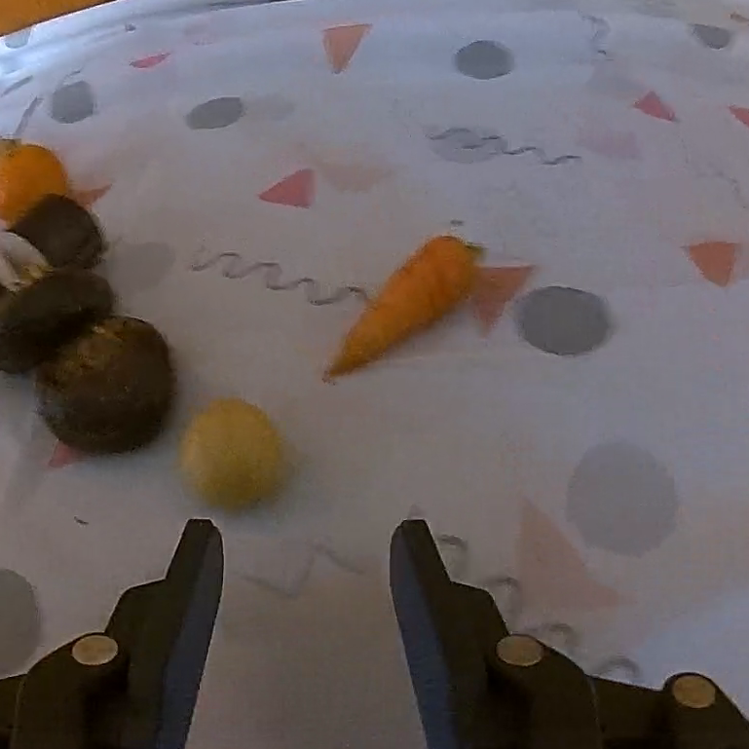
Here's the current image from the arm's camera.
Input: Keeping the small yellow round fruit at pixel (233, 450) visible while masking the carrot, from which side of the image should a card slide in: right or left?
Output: Right.
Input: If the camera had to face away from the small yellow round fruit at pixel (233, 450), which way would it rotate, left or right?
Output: Right.
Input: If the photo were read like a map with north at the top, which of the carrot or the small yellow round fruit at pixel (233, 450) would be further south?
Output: The small yellow round fruit.
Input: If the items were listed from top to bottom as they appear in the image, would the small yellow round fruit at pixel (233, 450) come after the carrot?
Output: Yes.
